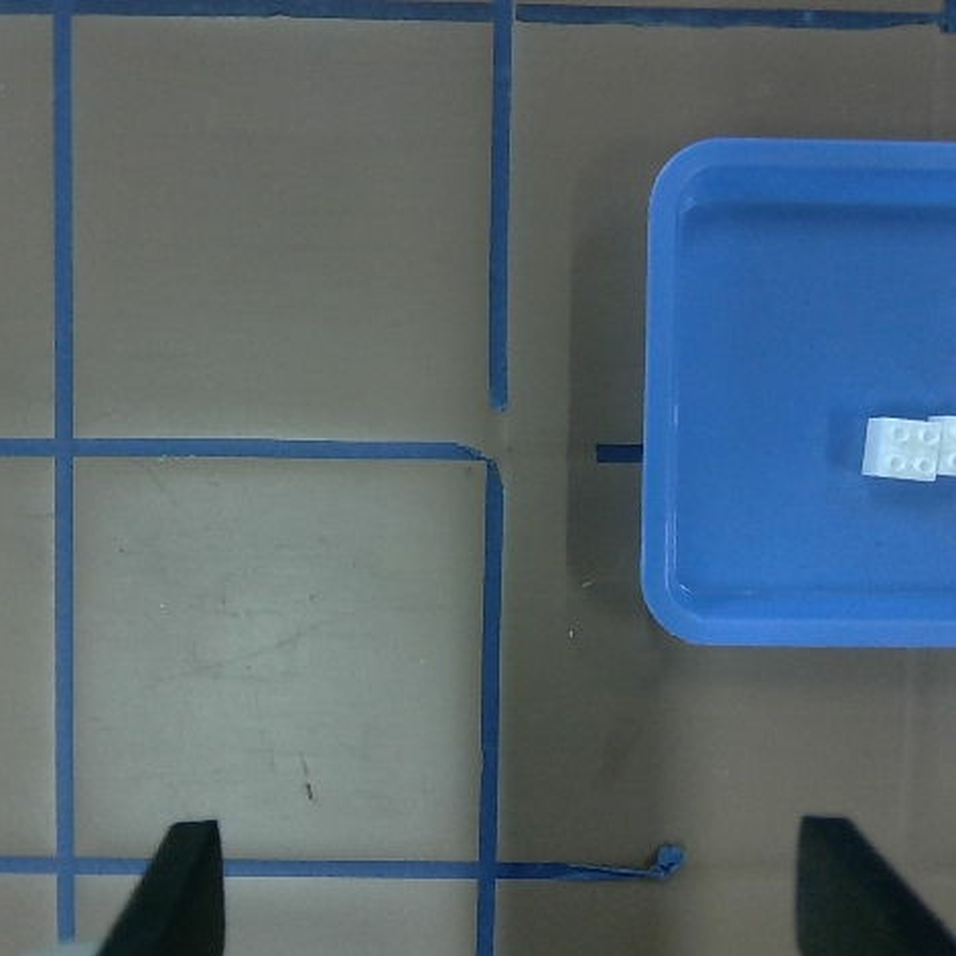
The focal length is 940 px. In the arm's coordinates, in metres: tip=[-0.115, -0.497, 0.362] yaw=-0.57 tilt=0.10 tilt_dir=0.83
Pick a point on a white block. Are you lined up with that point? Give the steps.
White block: at (898, 445)
Where the gripper would land: (458, 587)
Error right in the picture ≈ 0.237 m
Error up in the picture ≈ 0.073 m
Picture right, in the arm's axes = (cos(yaw), sin(yaw)) = (cos(-0.57), sin(-0.57)) = (0.842, -0.540)
Picture up, in the arm's axes = (-sin(yaw), cos(yaw)) = (0.540, 0.842)
Move = error right · picture right + error up · picture up = 0.237 · (0.842, -0.540) + 0.073 · (0.540, 0.842) = (0.239, -0.067) m
Target = tip + move = (-0.115, -0.497) + (0.239, -0.067) = (0.124, -0.564) m
Distance to move = √(0.239² + (-0.067)²) = 0.248 m
Lined up (within 0.02 m)? 0.248 ≥ 0.02, so no
